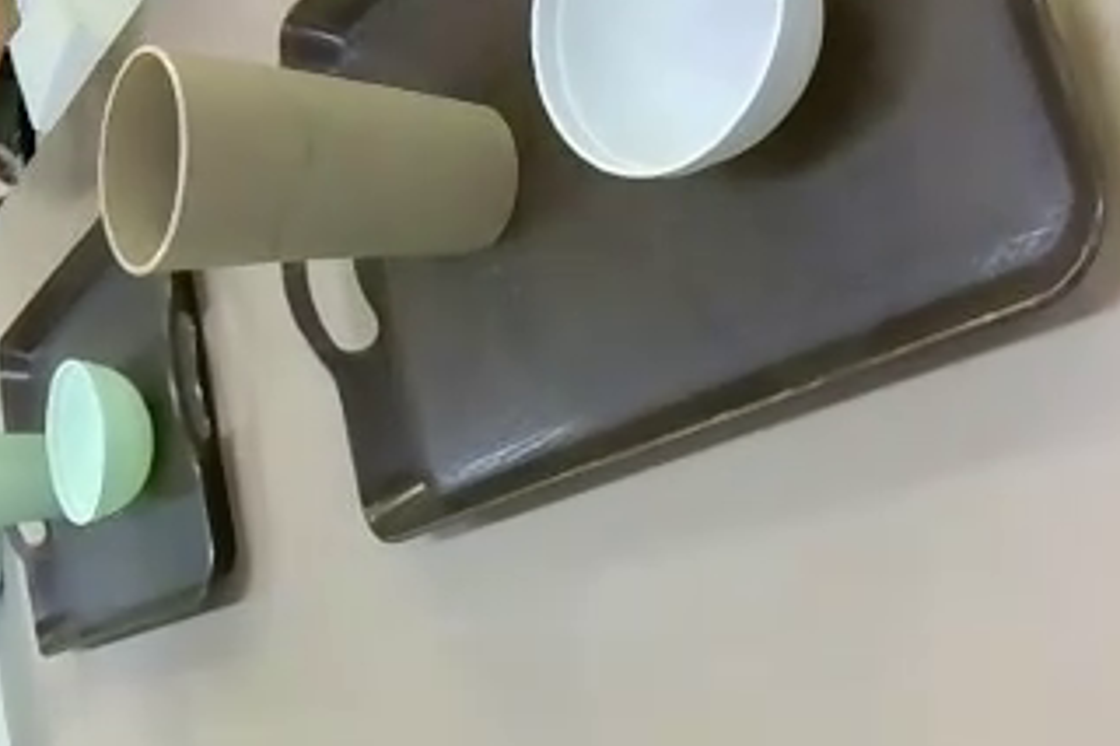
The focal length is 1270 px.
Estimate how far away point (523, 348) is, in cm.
54.3
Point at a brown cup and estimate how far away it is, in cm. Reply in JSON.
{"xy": [232, 162], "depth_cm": 43.7}
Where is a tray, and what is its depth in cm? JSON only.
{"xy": [645, 320], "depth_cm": 48.3}
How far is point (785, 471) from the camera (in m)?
0.439
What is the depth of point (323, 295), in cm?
67.5
